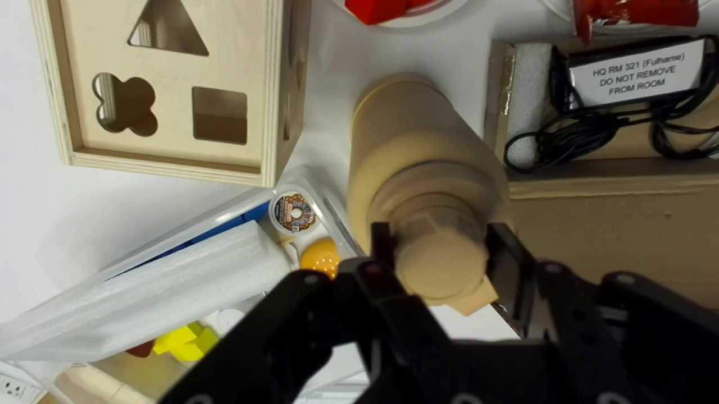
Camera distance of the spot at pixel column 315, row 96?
39.7 cm
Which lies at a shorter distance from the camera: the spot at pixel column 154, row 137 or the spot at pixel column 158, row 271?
the spot at pixel column 154, row 137
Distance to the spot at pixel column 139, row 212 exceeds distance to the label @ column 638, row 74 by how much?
9.9 cm
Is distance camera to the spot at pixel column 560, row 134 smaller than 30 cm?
no
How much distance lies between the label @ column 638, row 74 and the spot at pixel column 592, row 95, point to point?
3.8 cm
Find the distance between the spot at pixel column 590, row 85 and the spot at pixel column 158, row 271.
40.1 cm
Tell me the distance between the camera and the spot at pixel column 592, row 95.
36.1 cm
